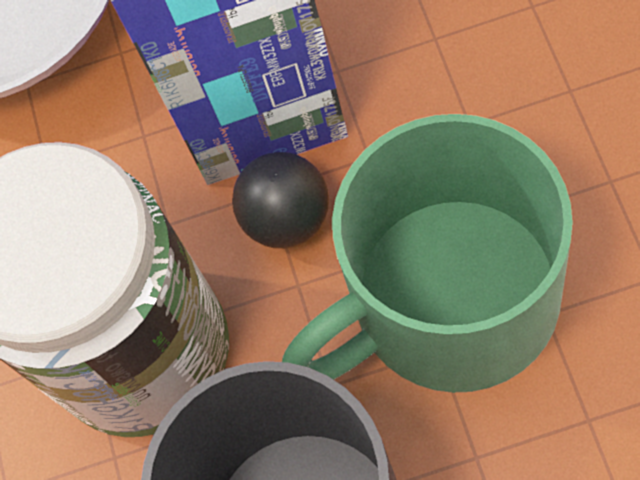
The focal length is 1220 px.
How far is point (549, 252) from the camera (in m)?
0.48
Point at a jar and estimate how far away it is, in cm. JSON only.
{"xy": [100, 291], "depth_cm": 38.0}
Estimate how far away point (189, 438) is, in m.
0.41
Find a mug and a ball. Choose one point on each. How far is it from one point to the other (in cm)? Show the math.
Mug: pixel (446, 256), depth: about 49.9 cm
Ball: pixel (280, 200), depth: about 48.1 cm
Offset in the image plane: about 7.1 cm
Depth offset = 49.9 - 48.1 = 1.8 cm
Straight-line distance = sqrt(offset in the image plane^2 + depth offset^2) = sqrt(7.1^2 + 1.8^2) = 7.3 cm
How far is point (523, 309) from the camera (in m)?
0.41
